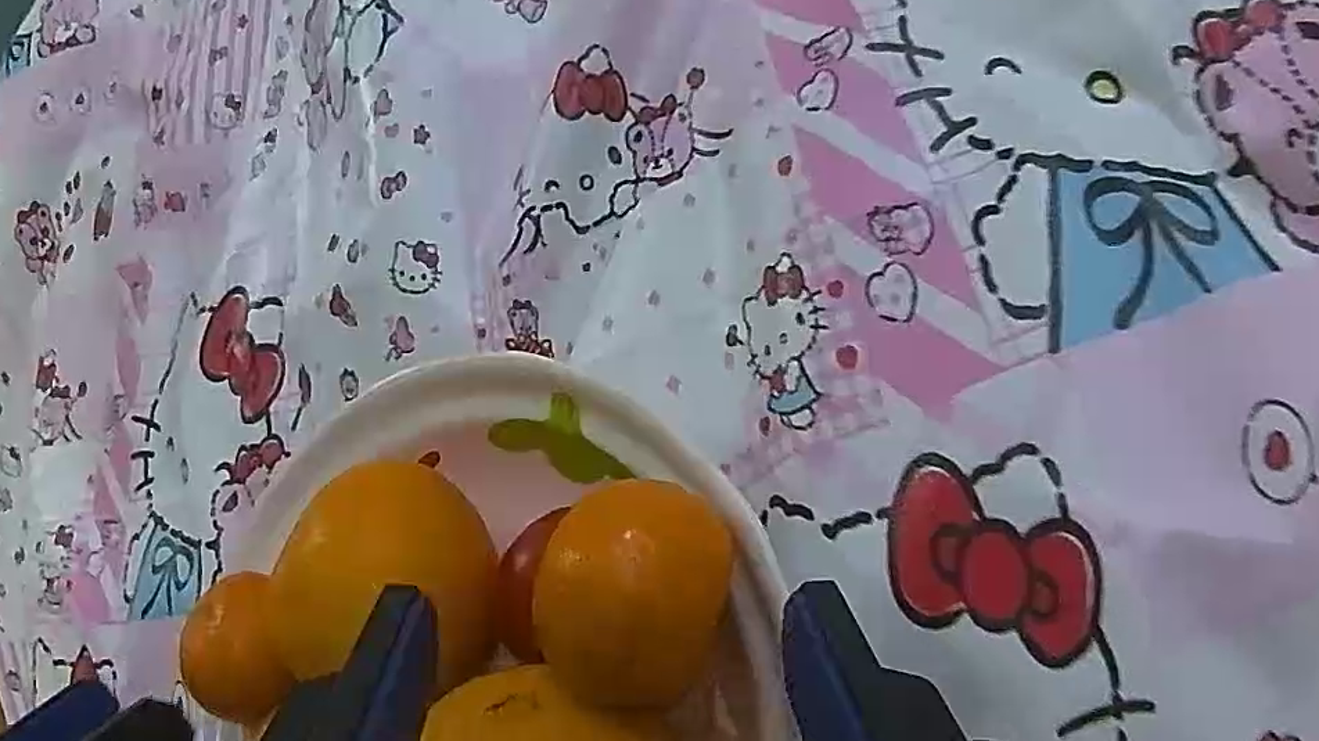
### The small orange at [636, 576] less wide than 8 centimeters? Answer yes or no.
yes

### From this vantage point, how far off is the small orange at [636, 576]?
5.8 inches

